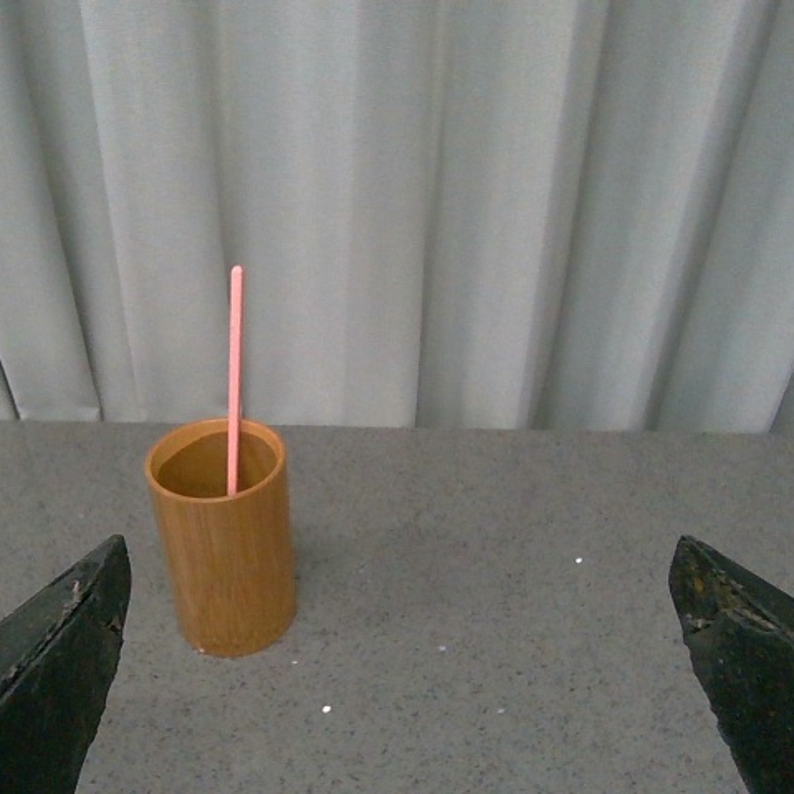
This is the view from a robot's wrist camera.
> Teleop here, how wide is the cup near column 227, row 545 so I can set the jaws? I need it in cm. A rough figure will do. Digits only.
7
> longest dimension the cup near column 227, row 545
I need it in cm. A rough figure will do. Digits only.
15
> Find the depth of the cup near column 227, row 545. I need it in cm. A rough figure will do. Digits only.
37
